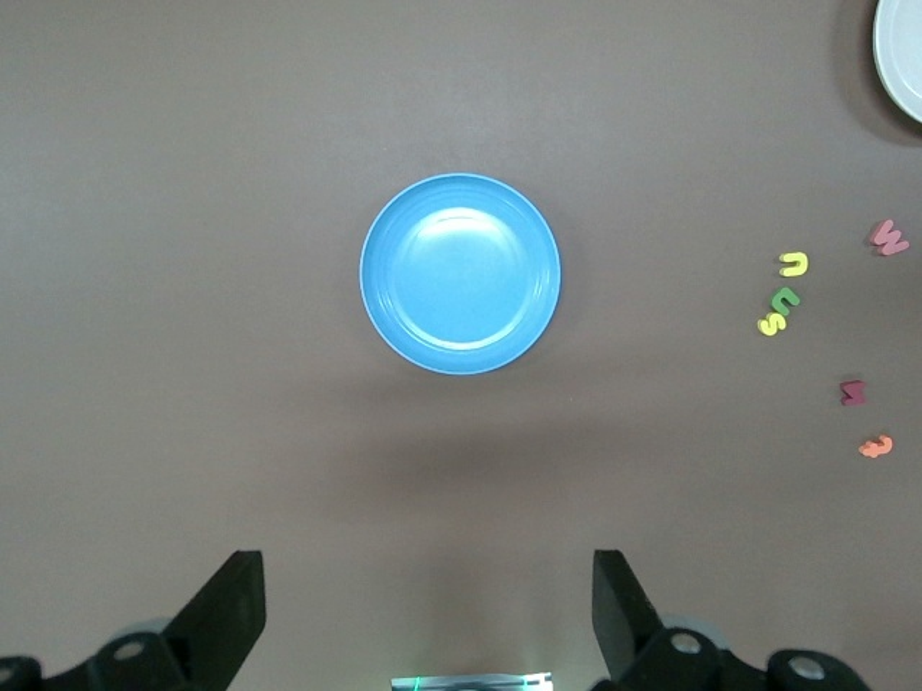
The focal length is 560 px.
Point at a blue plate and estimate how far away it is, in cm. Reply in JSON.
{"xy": [458, 272], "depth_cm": 56.8}
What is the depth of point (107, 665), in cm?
9.9
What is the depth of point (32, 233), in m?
0.575
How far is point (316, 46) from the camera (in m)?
0.532
